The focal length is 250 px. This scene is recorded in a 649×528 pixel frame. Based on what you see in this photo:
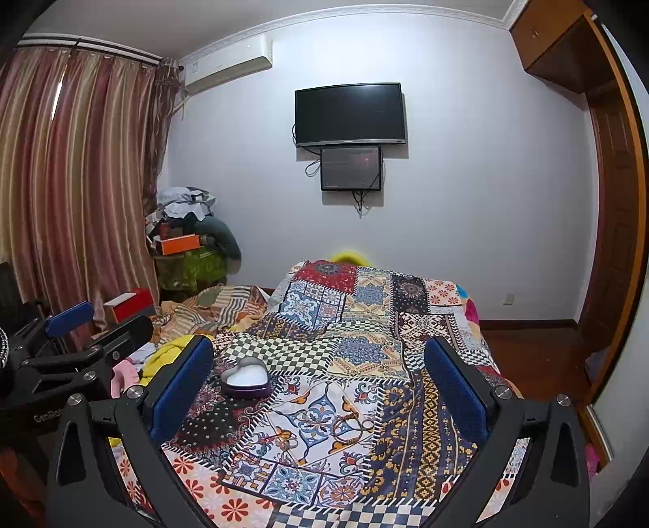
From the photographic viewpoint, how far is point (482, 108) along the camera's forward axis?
1.160 meters

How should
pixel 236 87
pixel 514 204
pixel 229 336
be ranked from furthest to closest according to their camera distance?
pixel 236 87 → pixel 514 204 → pixel 229 336

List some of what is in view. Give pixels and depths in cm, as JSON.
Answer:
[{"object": "tin", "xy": [246, 377], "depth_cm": 45.2}]

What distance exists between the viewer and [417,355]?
572mm

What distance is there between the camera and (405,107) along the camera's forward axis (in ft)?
4.360

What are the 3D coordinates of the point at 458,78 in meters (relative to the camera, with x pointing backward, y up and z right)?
(-1.139, 1.309, 0.977)

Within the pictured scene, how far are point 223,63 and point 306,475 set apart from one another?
2.380m

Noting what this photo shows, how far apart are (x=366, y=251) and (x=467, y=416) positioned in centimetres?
166.7

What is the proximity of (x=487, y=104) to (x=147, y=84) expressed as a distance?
276.1 centimetres

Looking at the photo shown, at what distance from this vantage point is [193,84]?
5.169ft

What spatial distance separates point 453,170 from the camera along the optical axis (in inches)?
53.72

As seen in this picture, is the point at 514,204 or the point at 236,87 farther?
the point at 236,87

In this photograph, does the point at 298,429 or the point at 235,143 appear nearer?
the point at 298,429

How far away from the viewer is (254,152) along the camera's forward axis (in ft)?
5.619

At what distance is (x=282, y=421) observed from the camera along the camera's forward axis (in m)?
0.367

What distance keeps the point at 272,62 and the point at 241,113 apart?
500mm

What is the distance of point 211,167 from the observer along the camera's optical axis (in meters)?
1.840

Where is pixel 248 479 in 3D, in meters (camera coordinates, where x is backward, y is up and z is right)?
(-0.240, -0.284, -0.092)
